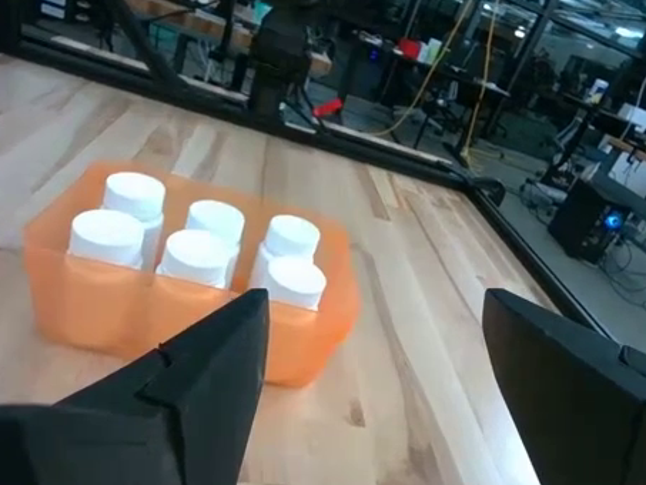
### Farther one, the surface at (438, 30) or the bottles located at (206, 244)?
The surface at (438, 30).

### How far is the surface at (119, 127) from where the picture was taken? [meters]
0.555 m.

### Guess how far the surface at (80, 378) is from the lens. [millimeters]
256 mm.

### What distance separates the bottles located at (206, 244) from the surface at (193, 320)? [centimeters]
4.3 cm.

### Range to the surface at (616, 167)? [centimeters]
340.6 cm.

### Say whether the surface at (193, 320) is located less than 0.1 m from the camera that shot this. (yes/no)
No.

